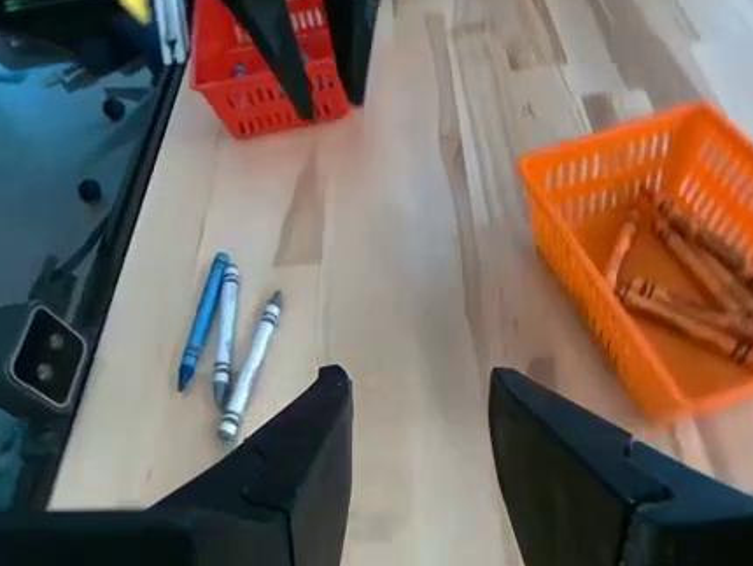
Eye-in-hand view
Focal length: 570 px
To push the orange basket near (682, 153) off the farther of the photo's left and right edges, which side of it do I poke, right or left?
right
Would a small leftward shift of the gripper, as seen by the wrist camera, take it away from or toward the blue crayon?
toward
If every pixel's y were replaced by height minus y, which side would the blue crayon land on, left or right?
left
